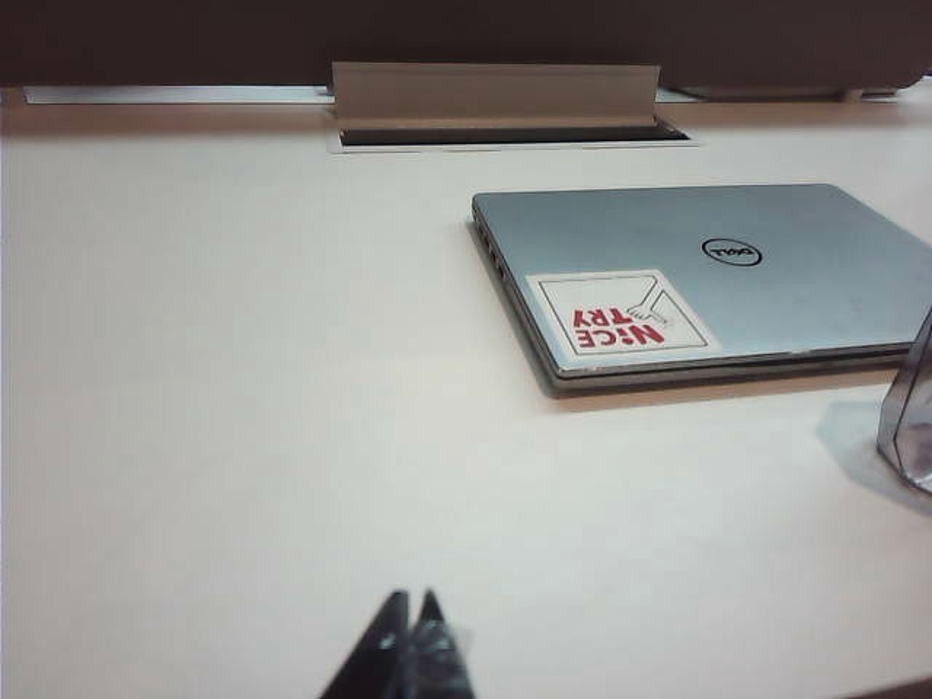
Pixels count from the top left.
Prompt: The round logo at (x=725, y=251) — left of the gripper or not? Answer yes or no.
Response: no

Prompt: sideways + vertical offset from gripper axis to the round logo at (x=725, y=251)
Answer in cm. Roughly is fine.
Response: 18 centimeters to the right, 8 centimeters down

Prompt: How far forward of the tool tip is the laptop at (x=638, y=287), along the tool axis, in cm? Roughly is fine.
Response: 32 centimeters

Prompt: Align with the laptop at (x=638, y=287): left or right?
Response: right

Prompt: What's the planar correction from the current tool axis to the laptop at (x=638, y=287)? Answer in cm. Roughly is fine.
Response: 11 centimeters to the right, 9 centimeters down

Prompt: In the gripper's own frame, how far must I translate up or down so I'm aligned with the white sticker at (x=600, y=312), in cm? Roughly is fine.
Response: 9 centimeters down

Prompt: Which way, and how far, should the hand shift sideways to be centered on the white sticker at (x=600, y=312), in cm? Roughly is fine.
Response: 8 centimeters to the right

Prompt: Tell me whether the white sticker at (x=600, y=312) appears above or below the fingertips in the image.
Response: above

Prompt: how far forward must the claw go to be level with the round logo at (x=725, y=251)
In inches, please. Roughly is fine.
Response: 15 inches

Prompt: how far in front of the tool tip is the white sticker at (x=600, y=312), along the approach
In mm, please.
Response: 284 millimeters

